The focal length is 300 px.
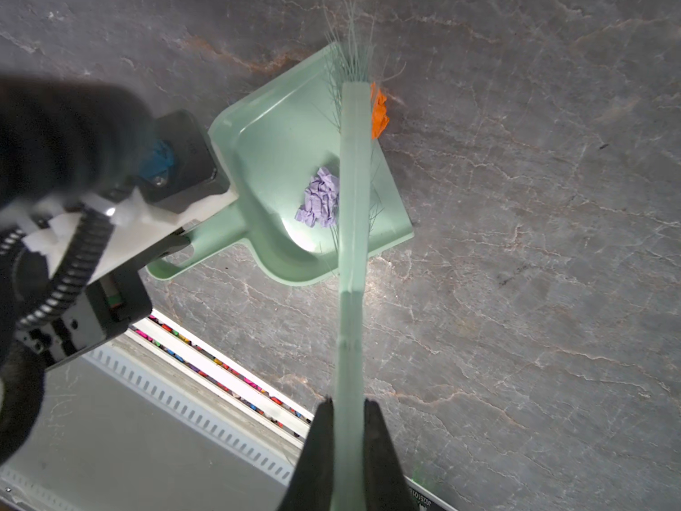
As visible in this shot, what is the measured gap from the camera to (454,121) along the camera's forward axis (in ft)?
0.721

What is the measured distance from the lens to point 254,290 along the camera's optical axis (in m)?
0.307

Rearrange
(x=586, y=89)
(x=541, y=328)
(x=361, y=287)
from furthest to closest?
(x=541, y=328) → (x=586, y=89) → (x=361, y=287)

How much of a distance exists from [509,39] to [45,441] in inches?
29.30

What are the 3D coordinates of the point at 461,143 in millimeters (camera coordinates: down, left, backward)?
(-79, -91, -224)

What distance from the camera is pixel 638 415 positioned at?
28.0 cm

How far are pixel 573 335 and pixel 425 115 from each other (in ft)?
0.718

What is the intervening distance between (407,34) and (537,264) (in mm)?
194

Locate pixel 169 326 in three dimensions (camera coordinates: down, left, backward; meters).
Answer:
(0.076, 0.195, -0.352)

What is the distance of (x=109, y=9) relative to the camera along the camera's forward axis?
9.28 inches

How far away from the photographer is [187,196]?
0.134 m

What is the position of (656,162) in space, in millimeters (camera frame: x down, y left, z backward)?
(-61, -221, -206)

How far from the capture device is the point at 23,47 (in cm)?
26.0

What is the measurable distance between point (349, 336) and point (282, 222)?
0.631 feet

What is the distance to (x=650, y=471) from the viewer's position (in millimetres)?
300

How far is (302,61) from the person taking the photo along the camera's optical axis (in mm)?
224

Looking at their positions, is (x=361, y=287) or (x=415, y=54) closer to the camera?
(x=361, y=287)

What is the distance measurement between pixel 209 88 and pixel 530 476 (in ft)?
1.565

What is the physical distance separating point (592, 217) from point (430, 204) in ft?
0.393

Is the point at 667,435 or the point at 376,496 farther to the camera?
the point at 667,435

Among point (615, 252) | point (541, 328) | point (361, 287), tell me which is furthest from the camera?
point (541, 328)

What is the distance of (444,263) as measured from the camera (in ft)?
0.855

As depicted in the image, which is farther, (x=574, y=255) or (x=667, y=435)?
(x=667, y=435)
